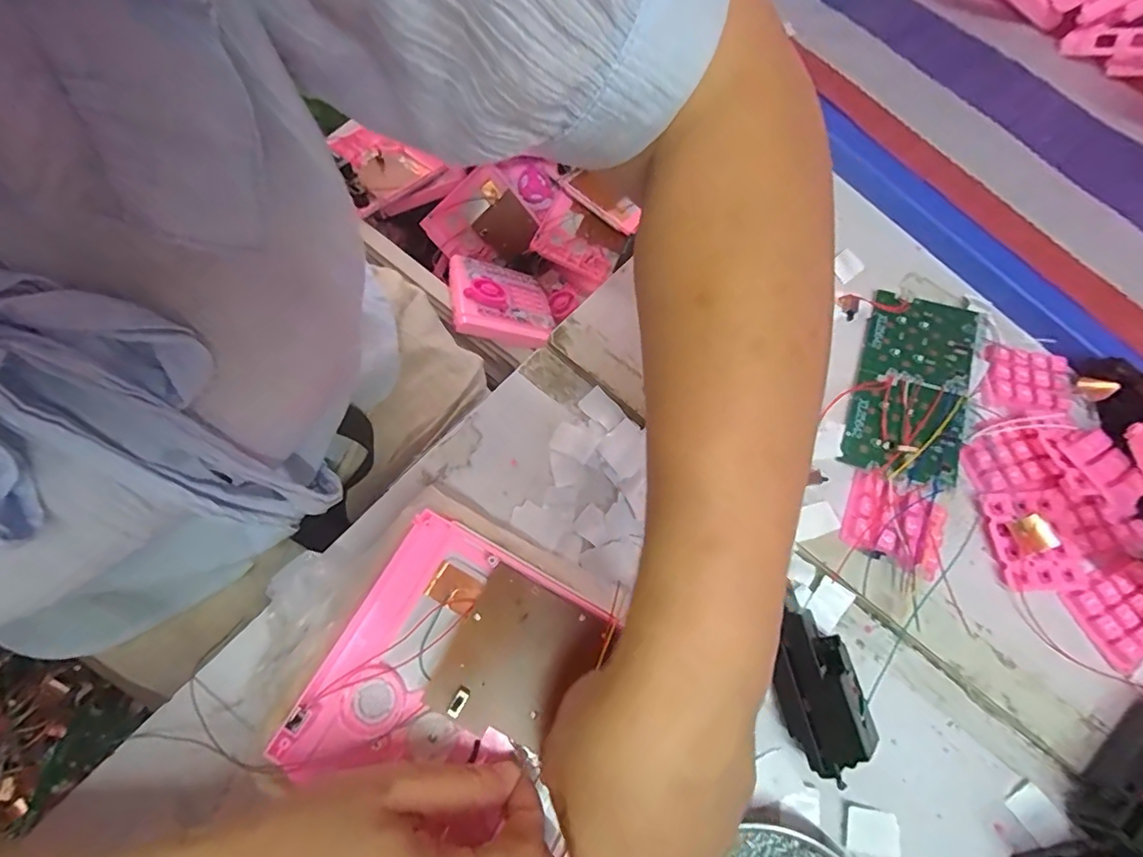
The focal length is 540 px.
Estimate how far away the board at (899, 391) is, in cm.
36.3
